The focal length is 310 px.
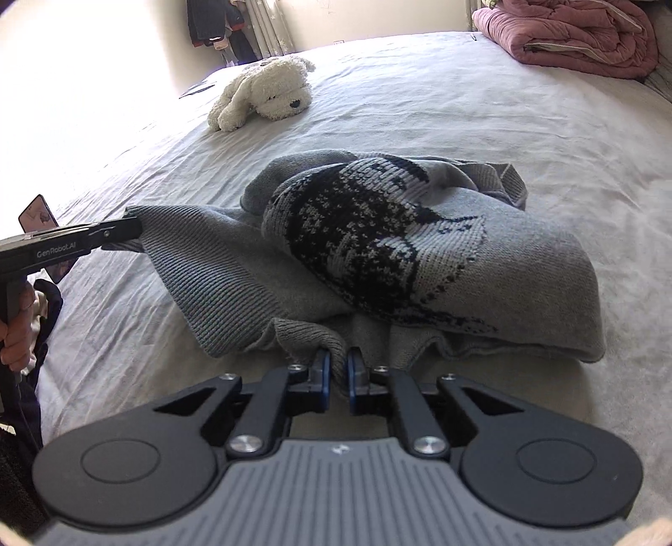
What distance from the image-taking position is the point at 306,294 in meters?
0.178

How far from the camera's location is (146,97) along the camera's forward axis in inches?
62.05

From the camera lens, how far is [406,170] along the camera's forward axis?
161 millimetres

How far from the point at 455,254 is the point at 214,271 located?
0.458 feet

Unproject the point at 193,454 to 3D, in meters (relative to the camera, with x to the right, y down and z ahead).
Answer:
(-0.029, 0.035, 0.051)

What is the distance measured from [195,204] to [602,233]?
0.459 m

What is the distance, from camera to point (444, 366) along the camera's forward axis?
0.515 ft

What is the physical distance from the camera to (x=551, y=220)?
21.9cm

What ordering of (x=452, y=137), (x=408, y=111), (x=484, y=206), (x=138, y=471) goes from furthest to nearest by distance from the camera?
(x=408, y=111)
(x=452, y=137)
(x=484, y=206)
(x=138, y=471)

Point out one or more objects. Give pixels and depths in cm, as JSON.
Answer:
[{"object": "grey knitted sweater", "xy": [483, 261], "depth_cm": 12.5}]

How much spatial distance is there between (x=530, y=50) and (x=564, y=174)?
1.964 ft

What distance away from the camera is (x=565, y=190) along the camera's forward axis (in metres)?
0.237

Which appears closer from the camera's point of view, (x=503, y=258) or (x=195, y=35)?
(x=503, y=258)

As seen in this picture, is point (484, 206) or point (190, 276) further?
point (190, 276)

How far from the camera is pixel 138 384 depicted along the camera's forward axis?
21.4cm

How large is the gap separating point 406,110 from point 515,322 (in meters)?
0.408

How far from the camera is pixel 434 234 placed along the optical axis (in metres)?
0.140

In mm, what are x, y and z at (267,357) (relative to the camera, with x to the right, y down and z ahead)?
(-43, 48, 183)
